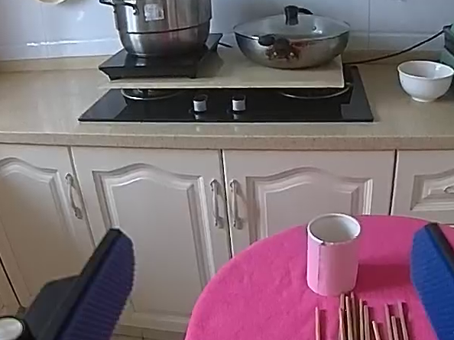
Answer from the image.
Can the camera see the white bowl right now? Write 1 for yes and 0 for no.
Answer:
1
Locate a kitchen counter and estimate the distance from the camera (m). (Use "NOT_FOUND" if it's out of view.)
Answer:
(22, 99), 1.373 m
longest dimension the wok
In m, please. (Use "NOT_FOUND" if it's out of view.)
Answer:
0.305
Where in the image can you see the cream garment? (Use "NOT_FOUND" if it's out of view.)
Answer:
NOT_FOUND
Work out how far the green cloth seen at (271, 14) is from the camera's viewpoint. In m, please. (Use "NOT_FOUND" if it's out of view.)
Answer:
NOT_FOUND
